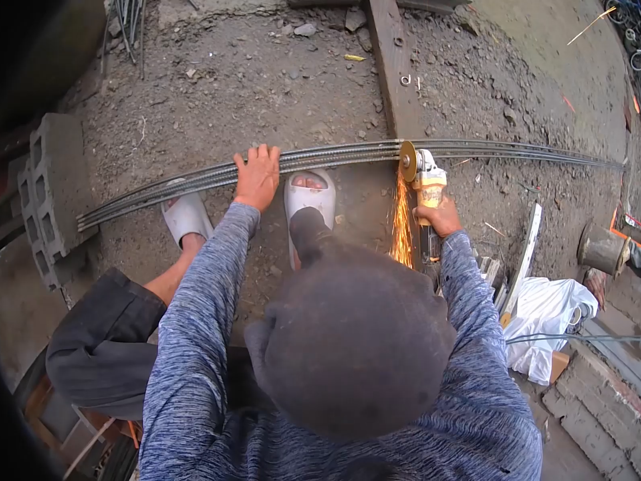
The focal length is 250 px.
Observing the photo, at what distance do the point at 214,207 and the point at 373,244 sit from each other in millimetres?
430

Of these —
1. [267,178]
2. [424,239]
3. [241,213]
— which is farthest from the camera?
[424,239]

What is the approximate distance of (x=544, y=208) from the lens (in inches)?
29.06

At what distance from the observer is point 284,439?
0.212 metres

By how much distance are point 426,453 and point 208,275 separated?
0.327m

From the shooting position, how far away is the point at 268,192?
1.498 ft

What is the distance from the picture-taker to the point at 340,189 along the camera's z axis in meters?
0.610

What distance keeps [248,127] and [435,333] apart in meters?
0.587

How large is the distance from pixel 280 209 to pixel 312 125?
0.724 ft

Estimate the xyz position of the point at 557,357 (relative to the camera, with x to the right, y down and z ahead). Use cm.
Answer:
(86.9, 45.2, 51.1)

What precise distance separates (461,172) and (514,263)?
51.2 centimetres

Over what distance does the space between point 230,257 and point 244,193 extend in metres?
0.153

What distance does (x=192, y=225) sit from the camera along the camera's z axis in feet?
1.724

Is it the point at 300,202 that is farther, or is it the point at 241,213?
the point at 300,202

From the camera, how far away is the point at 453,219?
472 mm

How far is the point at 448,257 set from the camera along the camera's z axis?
1.537 feet

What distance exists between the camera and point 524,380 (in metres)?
0.694

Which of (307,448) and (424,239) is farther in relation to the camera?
(424,239)

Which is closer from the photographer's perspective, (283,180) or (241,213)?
(241,213)

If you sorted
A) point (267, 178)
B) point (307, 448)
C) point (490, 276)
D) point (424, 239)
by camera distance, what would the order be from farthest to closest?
point (490, 276), point (424, 239), point (267, 178), point (307, 448)

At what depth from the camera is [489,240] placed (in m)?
0.737

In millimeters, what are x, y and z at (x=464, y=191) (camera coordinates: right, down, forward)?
(449, -158, 670)

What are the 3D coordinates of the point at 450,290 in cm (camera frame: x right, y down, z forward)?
(26.6, 10.4, 44.9)
